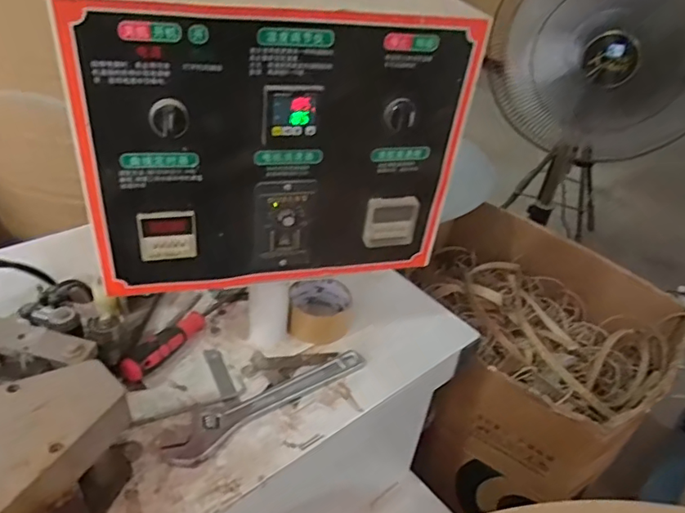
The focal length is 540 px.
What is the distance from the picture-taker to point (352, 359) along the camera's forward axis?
657 mm

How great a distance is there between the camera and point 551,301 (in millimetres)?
1030

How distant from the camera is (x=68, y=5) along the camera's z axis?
36.7 centimetres

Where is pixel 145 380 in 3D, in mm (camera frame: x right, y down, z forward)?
(-223, 140, 608)

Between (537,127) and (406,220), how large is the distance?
2.541 feet

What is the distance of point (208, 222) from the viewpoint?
497 millimetres

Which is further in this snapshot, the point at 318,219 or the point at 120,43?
the point at 318,219

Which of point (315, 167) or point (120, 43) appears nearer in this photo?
point (120, 43)

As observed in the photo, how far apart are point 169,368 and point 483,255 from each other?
760 millimetres

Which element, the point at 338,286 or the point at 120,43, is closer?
the point at 120,43

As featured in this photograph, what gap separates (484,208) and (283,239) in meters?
0.677

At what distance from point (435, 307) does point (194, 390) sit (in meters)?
0.335

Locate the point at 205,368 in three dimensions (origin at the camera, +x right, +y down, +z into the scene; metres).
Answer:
(-0.160, 0.132, 0.629)

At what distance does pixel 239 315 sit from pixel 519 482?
1.679 ft

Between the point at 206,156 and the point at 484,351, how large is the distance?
646mm

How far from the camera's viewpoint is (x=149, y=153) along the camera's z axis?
1.456 ft

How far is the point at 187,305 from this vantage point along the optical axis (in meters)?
0.698

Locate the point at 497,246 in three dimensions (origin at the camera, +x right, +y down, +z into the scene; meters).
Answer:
(0.329, -0.022, 1.140)

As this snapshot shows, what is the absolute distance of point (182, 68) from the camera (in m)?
0.410

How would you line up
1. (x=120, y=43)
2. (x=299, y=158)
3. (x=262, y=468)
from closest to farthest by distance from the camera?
(x=120, y=43) < (x=299, y=158) < (x=262, y=468)

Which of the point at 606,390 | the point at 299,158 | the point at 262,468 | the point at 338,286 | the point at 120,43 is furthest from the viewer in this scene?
the point at 606,390

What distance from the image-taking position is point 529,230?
107.9 cm

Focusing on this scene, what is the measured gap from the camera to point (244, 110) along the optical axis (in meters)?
0.444
